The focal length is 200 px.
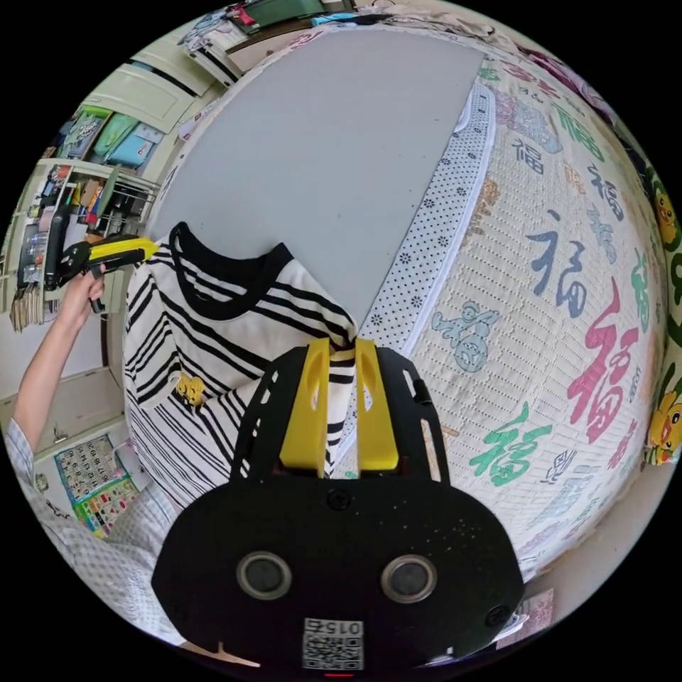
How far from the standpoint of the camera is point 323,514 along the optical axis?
0.041 m
